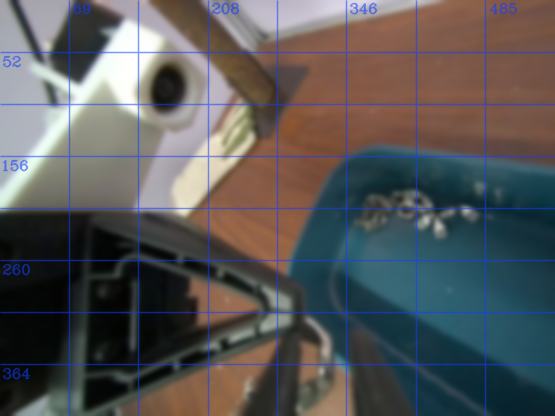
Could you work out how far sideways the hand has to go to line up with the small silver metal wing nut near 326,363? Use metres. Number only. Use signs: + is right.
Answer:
0.004
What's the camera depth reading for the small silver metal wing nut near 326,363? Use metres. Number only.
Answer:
0.097
